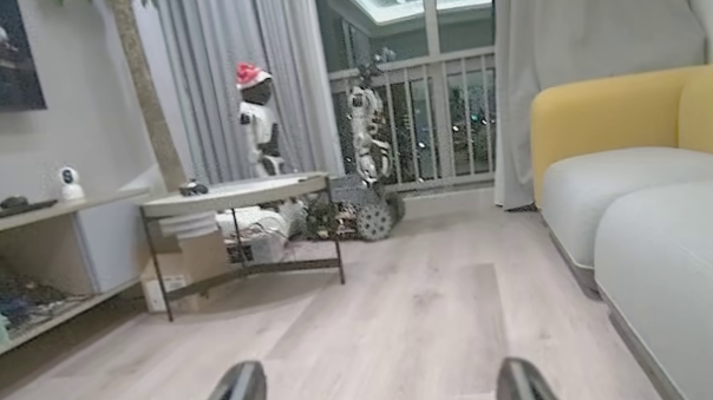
the surface at (595, 288) depth from viewpoint ... 5.9 feet
camera depth of the surface at (146, 358) ... 6.3 feet
distance the surface at (455, 142) to the surface at (704, 290) ... 10.5 feet
